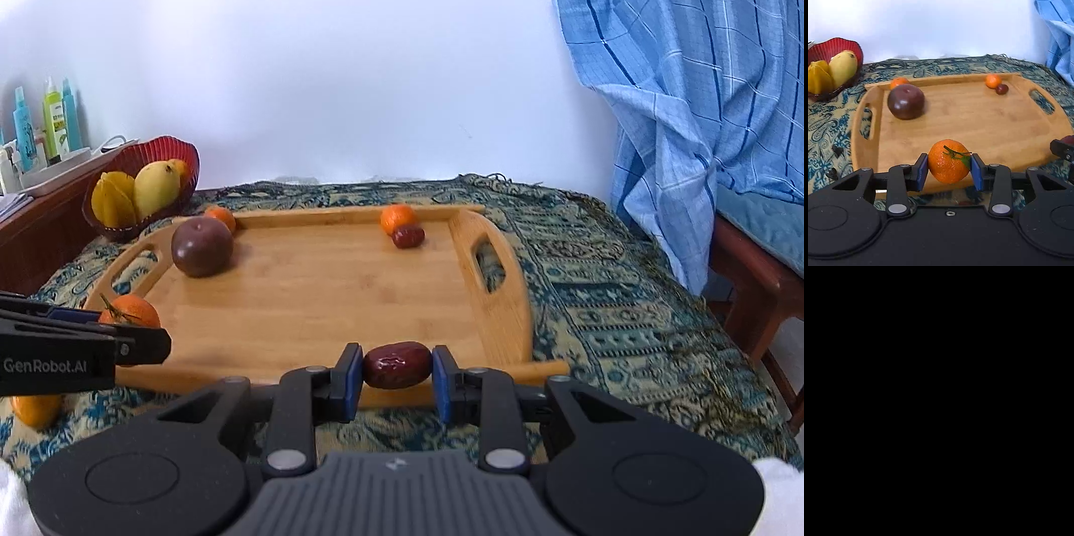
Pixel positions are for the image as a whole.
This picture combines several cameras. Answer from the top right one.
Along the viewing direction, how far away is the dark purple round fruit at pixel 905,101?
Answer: around 0.277 meters
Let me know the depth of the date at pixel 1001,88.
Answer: around 0.363 meters
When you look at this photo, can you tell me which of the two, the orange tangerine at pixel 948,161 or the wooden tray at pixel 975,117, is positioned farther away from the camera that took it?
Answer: the wooden tray
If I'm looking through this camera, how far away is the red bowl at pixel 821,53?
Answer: around 0.420 meters
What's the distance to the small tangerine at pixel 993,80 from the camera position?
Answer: around 0.374 meters
